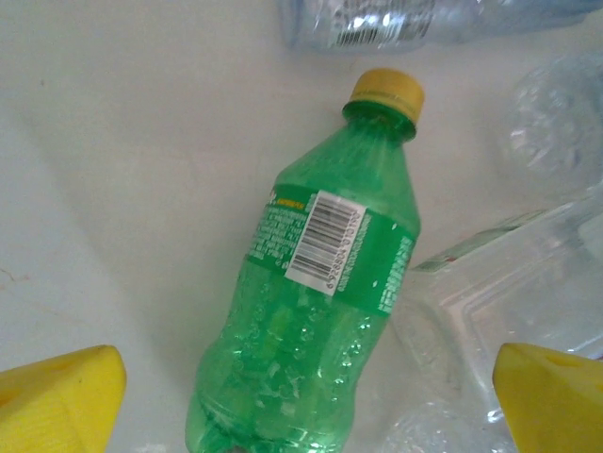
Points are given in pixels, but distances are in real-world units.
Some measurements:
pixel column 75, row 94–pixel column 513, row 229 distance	20.1 centimeters.
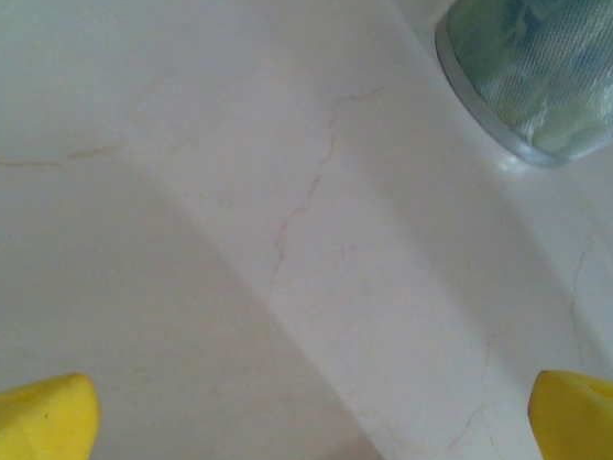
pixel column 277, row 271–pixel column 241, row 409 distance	7.6 centimeters.
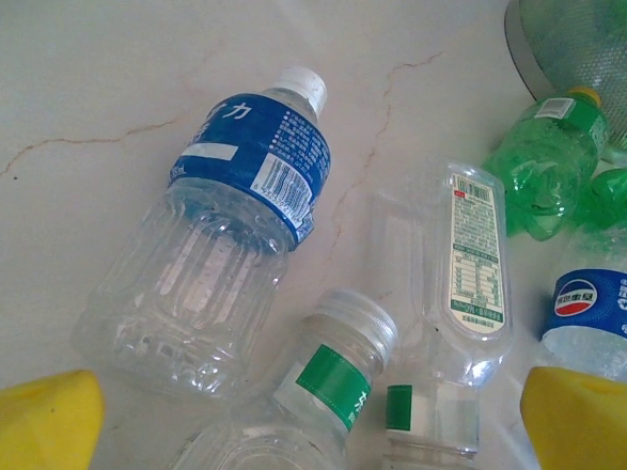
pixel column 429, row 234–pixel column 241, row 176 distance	9.3 centimeters.
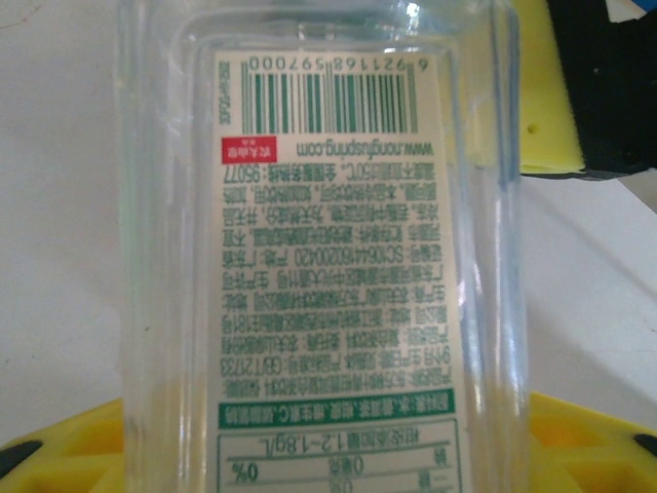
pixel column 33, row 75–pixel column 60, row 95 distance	2.5 centimeters.
